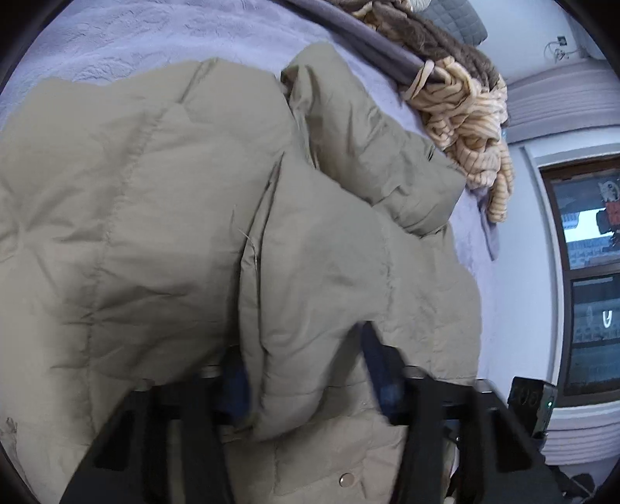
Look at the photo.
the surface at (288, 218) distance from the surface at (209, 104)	7.7 cm.
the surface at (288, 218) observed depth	10.1 cm.
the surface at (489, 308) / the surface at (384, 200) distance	59.3 cm.
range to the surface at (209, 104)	9.6 cm.
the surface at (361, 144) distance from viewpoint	13.9 cm.
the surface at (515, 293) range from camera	56.3 cm.
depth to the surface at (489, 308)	52.9 cm.
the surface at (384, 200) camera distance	17.4 cm.
